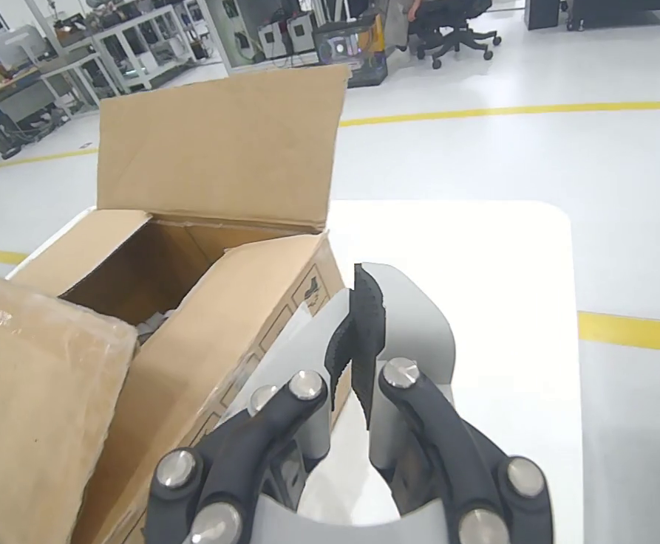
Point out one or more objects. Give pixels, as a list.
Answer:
- box [143, 359]

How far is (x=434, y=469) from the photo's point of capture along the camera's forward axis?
0.066 metres

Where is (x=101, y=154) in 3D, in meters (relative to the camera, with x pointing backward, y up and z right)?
(-0.364, 0.114, -0.225)

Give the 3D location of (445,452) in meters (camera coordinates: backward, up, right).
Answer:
(-0.066, -0.036, 0.022)

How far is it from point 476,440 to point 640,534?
911mm

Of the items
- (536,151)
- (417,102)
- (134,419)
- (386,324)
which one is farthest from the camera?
(417,102)

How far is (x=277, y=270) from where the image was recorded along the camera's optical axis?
0.235 metres

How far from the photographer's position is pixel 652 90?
1732mm

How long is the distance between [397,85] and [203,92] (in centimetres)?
274.9

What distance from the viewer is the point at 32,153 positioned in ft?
13.502

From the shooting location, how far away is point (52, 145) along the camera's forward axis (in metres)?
4.051

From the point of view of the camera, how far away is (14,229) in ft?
8.569

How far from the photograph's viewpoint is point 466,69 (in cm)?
256.7

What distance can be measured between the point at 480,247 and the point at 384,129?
1.956 m

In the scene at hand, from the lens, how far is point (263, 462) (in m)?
0.070

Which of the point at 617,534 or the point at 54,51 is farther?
the point at 54,51

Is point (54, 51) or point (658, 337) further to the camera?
point (54, 51)

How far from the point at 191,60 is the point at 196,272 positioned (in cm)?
562.8
